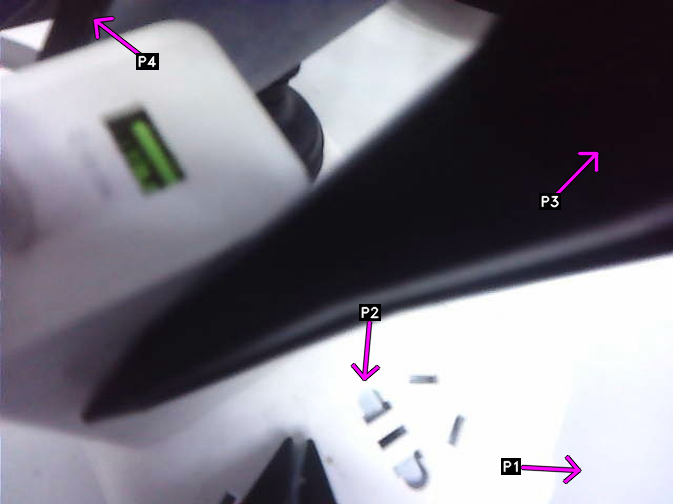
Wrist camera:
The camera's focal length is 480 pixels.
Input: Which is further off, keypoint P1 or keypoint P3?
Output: keypoint P1
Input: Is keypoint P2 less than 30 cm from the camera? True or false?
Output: True.
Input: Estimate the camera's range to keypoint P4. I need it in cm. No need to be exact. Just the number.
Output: 6
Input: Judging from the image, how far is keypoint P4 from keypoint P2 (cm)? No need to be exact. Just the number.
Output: 11
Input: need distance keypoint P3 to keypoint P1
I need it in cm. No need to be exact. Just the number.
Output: 14
